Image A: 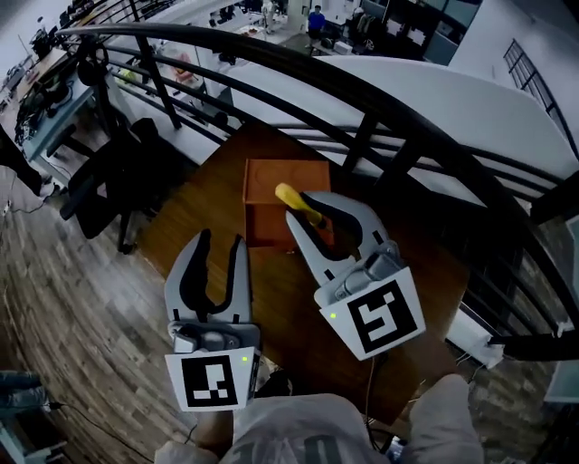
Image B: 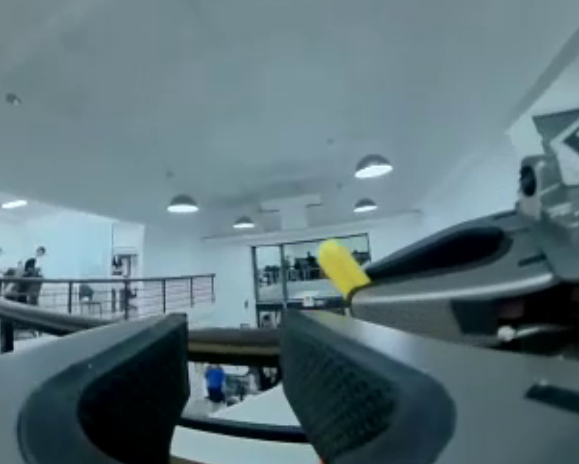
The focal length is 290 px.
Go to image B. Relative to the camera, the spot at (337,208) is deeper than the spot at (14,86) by 488 cm.
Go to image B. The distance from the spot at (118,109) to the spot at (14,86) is 138 cm.
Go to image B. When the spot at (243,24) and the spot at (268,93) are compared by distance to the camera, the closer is the spot at (243,24).
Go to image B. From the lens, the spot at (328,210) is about 705 cm away.
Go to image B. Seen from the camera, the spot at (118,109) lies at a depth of 315 cm.
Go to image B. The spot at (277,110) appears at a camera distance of 378 cm.
